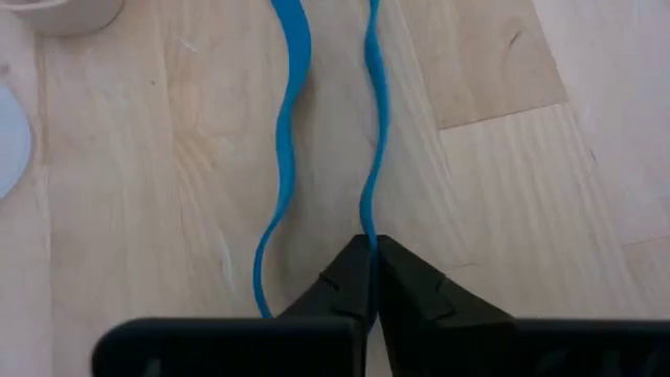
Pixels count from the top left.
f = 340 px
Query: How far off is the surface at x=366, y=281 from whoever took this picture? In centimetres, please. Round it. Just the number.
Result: 7
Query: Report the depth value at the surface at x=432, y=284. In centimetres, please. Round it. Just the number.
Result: 7
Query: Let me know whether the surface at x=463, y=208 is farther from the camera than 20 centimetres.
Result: No
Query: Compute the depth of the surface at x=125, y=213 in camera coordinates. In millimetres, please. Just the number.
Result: 109
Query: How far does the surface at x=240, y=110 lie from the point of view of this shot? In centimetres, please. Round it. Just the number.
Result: 12
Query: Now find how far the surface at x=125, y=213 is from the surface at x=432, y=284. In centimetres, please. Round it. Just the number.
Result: 10
